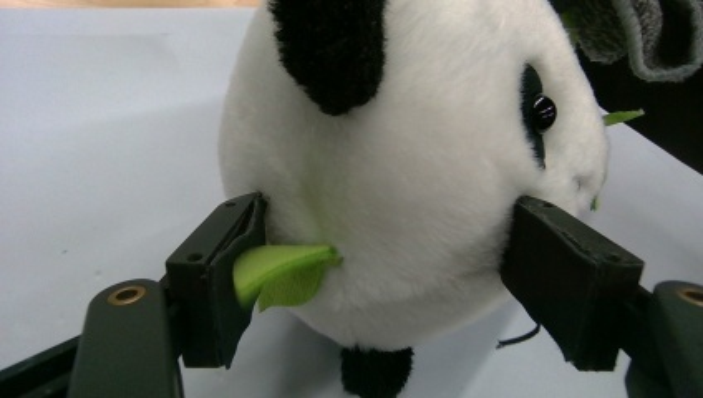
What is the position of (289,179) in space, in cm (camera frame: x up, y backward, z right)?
(0.5, -9.3, -1.6)

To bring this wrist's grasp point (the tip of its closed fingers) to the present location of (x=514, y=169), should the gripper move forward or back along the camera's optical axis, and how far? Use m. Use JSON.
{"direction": "back", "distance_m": 0.023}

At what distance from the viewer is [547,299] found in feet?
0.256

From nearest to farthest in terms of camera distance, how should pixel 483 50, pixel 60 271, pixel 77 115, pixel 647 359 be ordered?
pixel 647 359, pixel 483 50, pixel 60 271, pixel 77 115

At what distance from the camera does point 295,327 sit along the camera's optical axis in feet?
0.478

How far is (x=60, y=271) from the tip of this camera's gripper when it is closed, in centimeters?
11.8

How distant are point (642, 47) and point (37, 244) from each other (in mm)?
254

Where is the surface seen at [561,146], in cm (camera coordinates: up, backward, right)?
(1.4, -9.6, 5.6)

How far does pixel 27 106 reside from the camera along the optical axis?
0.554 feet

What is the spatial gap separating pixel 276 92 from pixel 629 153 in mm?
449

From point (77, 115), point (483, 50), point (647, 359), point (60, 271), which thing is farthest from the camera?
point (77, 115)

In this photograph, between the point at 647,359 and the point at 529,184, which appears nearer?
the point at 647,359

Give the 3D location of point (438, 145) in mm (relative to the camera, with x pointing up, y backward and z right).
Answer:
(15, -100, 24)

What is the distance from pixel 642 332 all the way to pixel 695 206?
0.423 meters

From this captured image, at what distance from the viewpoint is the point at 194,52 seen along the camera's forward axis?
24.2cm

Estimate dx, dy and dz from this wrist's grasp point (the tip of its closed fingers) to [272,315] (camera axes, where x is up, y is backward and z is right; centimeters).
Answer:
(-4.0, -3.2, -4.2)

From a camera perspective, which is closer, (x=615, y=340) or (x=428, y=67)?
(x=615, y=340)

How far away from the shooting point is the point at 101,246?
140 millimetres

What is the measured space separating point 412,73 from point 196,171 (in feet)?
0.416

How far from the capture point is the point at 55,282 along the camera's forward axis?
126 mm

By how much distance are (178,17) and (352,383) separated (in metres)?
0.273

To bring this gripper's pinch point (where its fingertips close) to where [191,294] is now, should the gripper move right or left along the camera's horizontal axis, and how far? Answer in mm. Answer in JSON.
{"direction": "left", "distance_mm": 39}

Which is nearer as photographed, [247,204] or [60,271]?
[247,204]

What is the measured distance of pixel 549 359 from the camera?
0.178m

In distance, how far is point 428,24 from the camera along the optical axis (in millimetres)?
86

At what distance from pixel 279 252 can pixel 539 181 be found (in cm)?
6.9

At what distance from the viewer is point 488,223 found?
0.294ft
